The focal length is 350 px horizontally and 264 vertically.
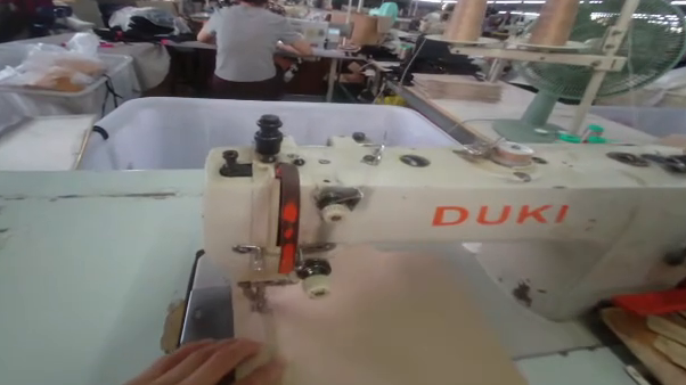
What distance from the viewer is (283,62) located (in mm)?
2063

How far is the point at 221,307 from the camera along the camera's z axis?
1.202 feet

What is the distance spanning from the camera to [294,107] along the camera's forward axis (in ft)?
4.202

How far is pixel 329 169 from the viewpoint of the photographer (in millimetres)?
238

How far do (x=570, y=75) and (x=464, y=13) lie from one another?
1.711 ft

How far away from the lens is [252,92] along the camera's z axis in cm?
182.9

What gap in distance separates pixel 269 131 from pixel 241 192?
5.8cm

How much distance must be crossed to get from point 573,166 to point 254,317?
328mm

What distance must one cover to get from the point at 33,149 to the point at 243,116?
2.204 ft

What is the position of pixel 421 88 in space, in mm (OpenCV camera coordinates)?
(320, -559, 1348)

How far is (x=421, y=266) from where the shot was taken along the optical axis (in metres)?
0.448

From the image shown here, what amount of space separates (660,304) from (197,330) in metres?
0.416

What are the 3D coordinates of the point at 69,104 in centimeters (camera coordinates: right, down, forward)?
(-100.4, -42.3, 118.4)

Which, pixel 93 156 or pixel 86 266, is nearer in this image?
pixel 86 266

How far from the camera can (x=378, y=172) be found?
0.805 ft

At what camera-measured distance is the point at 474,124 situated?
1078 millimetres

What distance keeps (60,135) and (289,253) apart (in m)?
0.765

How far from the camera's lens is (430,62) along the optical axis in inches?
55.47

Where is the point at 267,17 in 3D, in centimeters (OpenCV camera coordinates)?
(-37.1, -114.8, 152.9)
